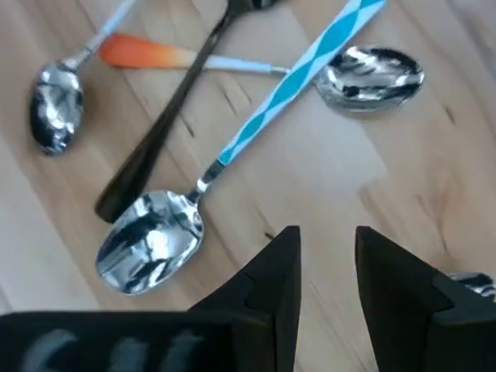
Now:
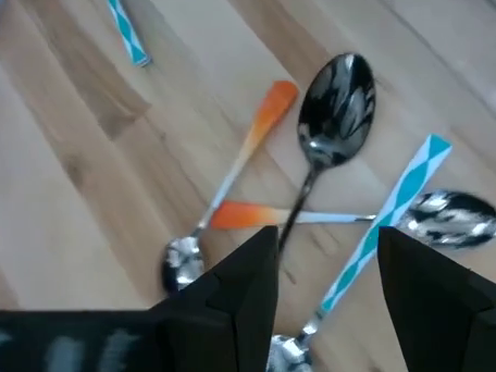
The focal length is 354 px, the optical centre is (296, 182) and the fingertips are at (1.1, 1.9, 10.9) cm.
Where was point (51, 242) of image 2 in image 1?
out of view
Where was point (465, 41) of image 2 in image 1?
out of view
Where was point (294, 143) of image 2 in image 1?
out of view
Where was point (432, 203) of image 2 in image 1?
[354, 57]
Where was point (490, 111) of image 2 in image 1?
out of view
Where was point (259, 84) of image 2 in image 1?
out of view
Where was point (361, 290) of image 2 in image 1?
[264, 143]
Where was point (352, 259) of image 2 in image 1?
[259, 110]
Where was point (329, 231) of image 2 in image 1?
[239, 83]
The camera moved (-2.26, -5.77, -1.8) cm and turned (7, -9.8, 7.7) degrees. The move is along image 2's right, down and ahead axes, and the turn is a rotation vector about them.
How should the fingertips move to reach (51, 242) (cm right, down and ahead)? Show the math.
Same point in image 1: out of view, so can't triangulate
Estimated depth ≈ 25.7 cm
Right of the camera ≈ -18.0 cm
Down from the camera ≈ 4.4 cm
Offset = (right, down, depth) - fingertips = (-18.0, 4.4, 25.7) - (1.1, 1.9, 10.9) = (-19.1, 2.5, 14.8) cm
Is that point where the fingertips would close? no
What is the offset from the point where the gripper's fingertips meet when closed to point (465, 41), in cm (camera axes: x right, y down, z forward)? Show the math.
Same point in image 1: out of view, so can't triangulate
Estimated depth ≈ 21.0 cm
Right of the camera = (x - centre x) * depth / focal length = (465 - 296) * 21.0 / 354 = 10.0 cm
Down from the camera = (y - centre y) * depth / focal length = (41 - 182) * 21.0 / 354 = -8.4 cm
Offset = (right, down, depth) - fingertips = (10.0, -8.4, 21.0) - (1.1, 1.9, 10.9) = (8.9, -10.3, 10.1) cm
Is that point where the fingertips would close? no
